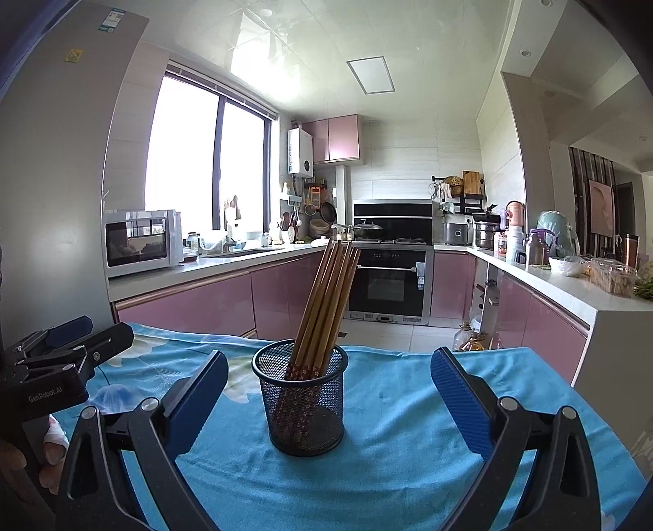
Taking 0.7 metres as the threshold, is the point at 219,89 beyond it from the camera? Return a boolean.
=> true
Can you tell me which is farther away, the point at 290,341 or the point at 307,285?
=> the point at 307,285
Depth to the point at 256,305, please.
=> 1.3 metres
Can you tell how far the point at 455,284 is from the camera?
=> 2.1 metres
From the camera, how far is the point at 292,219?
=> 2.5 metres
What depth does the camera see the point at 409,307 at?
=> 2.4 metres
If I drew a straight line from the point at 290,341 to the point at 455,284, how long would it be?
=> 2.2 metres
